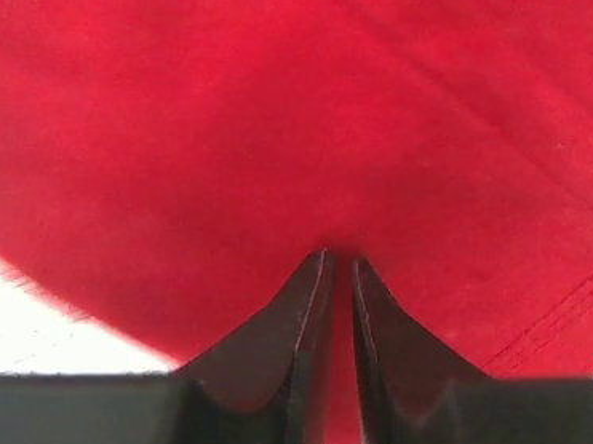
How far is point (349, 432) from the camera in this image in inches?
6.70

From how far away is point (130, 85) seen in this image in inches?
5.25

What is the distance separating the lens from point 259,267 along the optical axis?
151mm

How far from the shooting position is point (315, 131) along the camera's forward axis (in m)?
0.14

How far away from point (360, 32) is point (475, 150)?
0.04m

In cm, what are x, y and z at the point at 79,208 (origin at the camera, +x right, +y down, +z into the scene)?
(-4.9, -0.3, 14.4)

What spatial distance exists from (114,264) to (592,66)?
0.12 m

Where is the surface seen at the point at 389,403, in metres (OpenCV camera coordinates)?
(0.010, 0.019, 0.066)

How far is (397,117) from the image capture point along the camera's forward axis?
0.14m

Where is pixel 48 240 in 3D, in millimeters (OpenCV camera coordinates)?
(-57, 4, 149)

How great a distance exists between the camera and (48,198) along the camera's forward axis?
0.471 ft

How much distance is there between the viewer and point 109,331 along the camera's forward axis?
0.16m

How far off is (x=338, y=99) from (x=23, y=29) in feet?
0.21

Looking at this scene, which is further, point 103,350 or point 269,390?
point 103,350

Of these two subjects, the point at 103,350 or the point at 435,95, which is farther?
the point at 103,350

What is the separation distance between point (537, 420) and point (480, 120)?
4.46 inches

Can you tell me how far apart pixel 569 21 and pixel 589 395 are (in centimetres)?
11.6

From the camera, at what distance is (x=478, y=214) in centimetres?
14.6

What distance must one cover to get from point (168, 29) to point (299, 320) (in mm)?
67

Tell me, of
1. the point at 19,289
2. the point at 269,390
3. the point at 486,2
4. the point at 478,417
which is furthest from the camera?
the point at 19,289

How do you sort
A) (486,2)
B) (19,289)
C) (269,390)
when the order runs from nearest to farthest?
(269,390) → (486,2) → (19,289)

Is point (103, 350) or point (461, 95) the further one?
point (103, 350)

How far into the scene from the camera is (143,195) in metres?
0.14
